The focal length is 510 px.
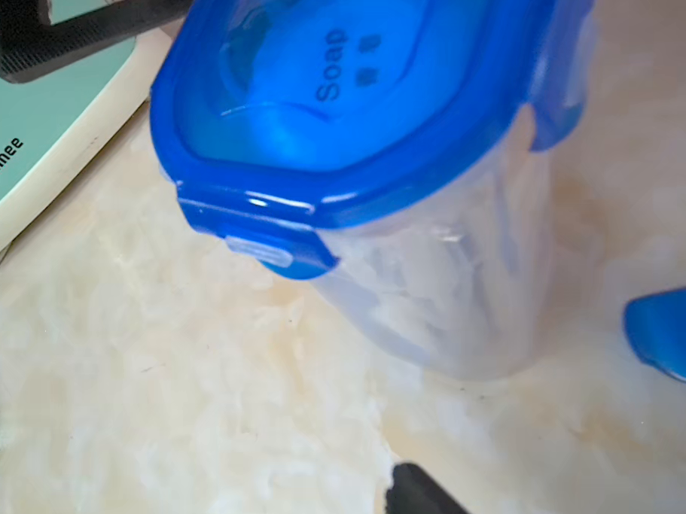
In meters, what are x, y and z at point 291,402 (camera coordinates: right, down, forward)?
(-0.024, 0.059, 0.232)

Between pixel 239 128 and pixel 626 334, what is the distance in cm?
15.5

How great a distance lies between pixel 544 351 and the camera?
0.700 feet

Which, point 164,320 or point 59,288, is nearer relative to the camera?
point 164,320

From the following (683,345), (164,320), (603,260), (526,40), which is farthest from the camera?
(164,320)

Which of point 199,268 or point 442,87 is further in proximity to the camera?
point 199,268

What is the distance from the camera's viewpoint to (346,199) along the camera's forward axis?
9.0 centimetres

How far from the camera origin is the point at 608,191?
0.23 metres

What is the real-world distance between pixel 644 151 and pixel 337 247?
0.17 metres

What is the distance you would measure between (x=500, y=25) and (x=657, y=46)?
18.5cm

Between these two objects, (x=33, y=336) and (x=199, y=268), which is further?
(x=33, y=336)

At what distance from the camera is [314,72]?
0.330 ft

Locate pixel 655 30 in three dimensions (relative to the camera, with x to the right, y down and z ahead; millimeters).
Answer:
(118, -86, 248)

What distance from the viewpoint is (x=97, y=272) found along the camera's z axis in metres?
0.30

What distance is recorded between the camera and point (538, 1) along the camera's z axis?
9.2 cm

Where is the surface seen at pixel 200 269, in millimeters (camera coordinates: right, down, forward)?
(-79, 7, 276)

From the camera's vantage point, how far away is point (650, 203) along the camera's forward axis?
22.3cm

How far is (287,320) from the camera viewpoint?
248 mm

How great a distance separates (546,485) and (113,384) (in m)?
0.20

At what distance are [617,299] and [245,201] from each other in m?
0.16

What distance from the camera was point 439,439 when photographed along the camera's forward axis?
211mm

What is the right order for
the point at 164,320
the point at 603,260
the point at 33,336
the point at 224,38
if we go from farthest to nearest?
the point at 33,336 → the point at 164,320 → the point at 603,260 → the point at 224,38

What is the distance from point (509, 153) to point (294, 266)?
1.63 inches
